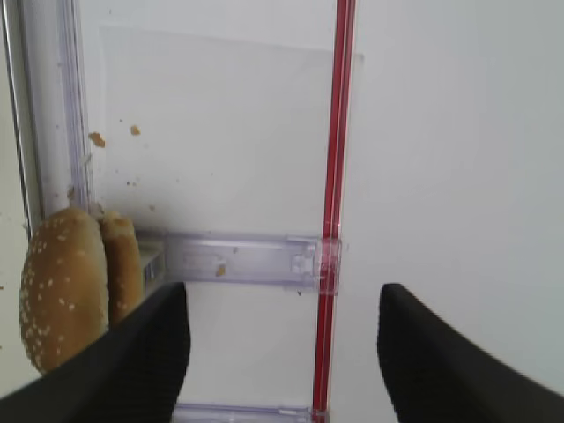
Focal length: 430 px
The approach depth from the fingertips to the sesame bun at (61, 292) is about 6.2 cm.
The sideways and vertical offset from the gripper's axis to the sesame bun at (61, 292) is 9.7 cm left and 3.3 cm down.
